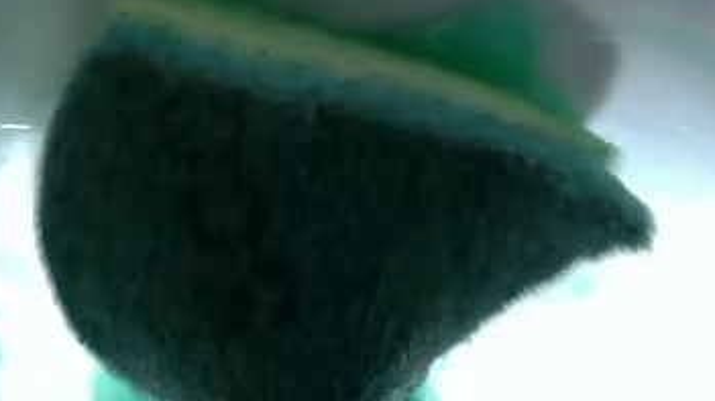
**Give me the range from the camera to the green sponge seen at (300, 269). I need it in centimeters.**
7.6

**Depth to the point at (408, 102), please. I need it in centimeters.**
8.0

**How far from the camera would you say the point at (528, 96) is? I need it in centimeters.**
9.0

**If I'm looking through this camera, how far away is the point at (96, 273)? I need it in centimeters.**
8.4

